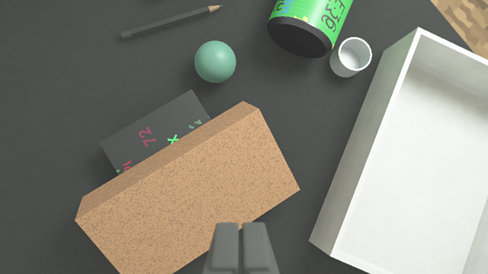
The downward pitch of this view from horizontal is 82°.
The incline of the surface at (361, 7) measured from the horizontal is 0°.
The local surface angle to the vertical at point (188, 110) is 90°.
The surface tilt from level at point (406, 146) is 0°.
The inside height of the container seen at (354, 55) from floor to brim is 0.023 m.
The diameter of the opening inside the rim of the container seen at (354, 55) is 0.031 m.
